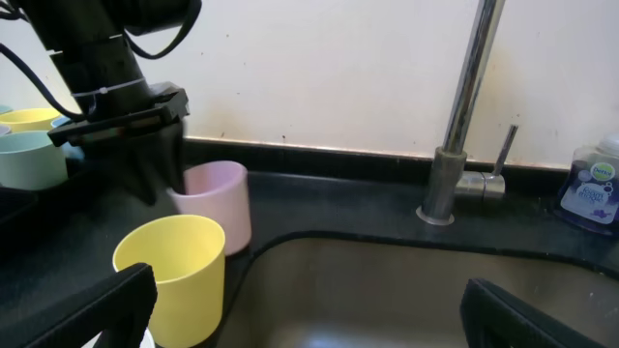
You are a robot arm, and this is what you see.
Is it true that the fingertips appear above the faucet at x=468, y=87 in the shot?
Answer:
no
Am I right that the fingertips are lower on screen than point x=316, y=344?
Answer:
no
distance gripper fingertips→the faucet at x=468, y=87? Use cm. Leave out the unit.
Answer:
33.5
